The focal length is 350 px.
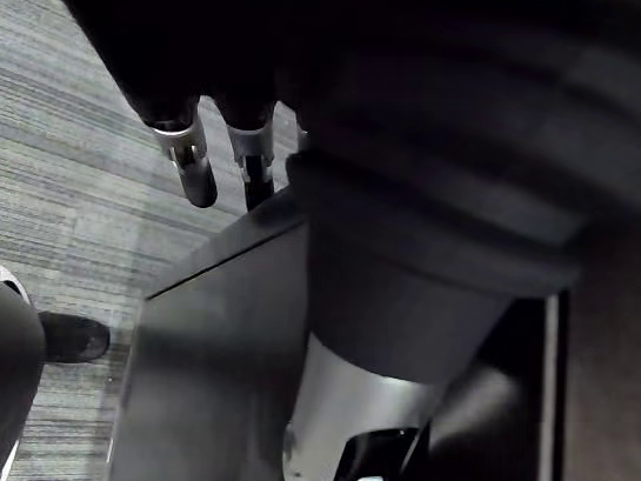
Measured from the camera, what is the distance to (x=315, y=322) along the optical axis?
68 mm

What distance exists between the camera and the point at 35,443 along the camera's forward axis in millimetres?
477

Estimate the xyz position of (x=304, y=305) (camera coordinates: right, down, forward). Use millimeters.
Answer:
(-5, 21, 115)

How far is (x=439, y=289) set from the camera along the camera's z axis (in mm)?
53

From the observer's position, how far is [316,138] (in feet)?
0.19

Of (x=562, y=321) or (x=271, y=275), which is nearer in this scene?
(x=562, y=321)

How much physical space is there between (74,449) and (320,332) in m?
0.61

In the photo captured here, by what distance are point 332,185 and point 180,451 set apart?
0.17m

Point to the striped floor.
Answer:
(39,148)

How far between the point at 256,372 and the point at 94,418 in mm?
534

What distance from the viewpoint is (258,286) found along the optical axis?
14.4 cm

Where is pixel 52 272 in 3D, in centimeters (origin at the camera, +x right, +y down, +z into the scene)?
(-37.6, 4.6, 51.9)

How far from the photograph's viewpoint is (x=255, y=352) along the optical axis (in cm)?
13.2

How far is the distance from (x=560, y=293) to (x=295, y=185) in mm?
46

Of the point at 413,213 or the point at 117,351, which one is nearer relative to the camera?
the point at 413,213

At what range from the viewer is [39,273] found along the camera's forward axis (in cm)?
51.2

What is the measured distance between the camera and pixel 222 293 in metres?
0.17
